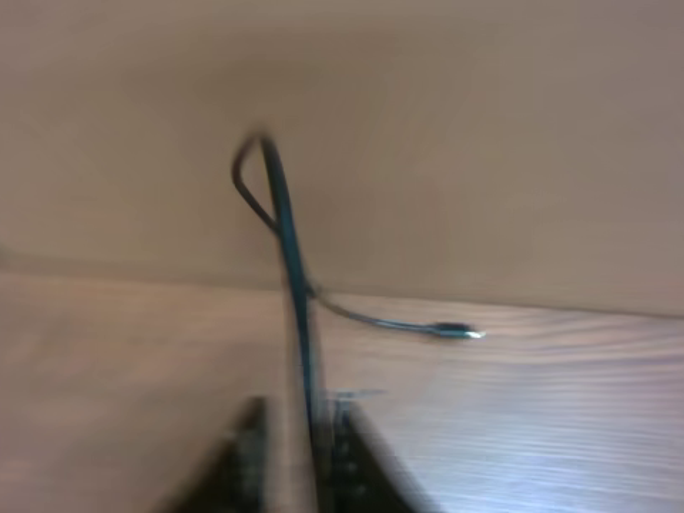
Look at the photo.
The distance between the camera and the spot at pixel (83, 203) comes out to 29.4 cm.
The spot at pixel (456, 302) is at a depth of 37.5 cm.
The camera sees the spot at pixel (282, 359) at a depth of 35.3 cm.
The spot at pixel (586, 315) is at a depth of 37.2 cm.
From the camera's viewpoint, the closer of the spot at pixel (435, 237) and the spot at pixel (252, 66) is the spot at pixel (252, 66).
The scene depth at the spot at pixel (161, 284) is 38.5 cm.
